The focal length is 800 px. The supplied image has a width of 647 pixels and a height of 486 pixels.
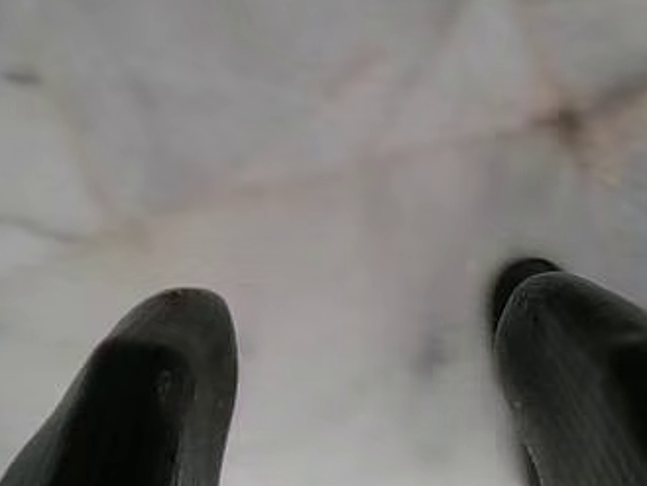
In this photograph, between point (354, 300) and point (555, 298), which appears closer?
point (555, 298)

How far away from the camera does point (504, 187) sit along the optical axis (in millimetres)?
656

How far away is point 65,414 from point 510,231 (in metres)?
0.612

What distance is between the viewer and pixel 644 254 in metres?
0.642

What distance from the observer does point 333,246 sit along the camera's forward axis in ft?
2.201

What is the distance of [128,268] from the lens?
69.8 centimetres

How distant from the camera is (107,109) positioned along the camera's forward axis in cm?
72.1

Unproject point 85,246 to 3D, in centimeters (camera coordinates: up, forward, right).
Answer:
(-0.4, 71.2, -21.3)

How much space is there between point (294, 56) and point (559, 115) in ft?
0.738

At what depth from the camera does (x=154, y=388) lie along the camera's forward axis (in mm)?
70

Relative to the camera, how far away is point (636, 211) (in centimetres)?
64.4

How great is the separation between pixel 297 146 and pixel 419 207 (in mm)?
114

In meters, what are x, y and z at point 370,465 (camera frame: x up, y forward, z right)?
(-0.187, 0.668, 0.039)

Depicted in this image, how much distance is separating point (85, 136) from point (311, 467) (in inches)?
14.00

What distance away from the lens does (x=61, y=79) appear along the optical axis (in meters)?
0.750

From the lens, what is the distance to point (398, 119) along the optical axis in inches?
26.30

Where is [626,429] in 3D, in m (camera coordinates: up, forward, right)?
(-0.016, 0.068, 0.026)

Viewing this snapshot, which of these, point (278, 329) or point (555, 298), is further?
point (278, 329)

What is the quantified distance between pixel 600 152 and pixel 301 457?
0.352 m

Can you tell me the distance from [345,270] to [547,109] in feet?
0.692
